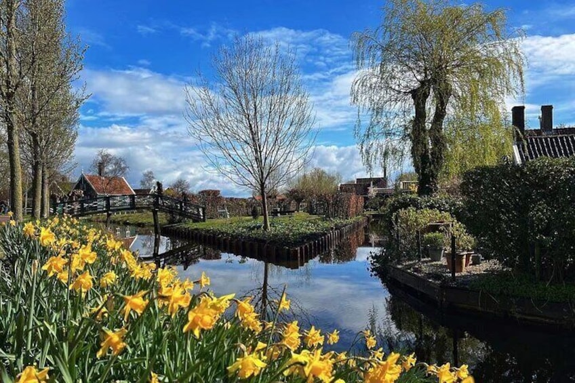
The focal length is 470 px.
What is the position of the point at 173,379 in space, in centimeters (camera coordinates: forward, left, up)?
(161, 39, -64)

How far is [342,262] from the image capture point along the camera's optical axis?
14.5m

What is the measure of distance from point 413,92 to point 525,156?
6.59 metres

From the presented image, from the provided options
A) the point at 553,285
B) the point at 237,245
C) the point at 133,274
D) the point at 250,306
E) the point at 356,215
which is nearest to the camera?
the point at 250,306

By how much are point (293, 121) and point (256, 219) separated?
749 centimetres

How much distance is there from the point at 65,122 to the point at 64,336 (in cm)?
1850

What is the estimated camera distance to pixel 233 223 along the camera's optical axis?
22.8m

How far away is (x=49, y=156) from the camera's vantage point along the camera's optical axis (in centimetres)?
1848

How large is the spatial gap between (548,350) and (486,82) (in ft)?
34.1

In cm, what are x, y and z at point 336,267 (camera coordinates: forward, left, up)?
(1350, -140, -217)

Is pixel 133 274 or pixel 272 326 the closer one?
pixel 272 326

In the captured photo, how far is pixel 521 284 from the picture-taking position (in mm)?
7164

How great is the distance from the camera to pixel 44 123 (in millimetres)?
14812

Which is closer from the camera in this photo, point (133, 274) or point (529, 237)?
point (133, 274)

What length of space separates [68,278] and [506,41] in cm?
1566

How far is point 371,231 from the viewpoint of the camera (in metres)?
25.2

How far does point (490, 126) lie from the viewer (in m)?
14.8

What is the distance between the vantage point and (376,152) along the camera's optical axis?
51.1 feet

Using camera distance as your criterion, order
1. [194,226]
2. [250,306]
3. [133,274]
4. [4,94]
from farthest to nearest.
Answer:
1. [194,226]
2. [4,94]
3. [133,274]
4. [250,306]

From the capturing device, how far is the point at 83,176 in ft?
168

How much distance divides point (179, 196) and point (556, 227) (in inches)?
1241

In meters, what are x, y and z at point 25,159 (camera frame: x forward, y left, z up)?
(20.03, 11.10, 1.35)

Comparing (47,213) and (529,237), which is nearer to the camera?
(529,237)
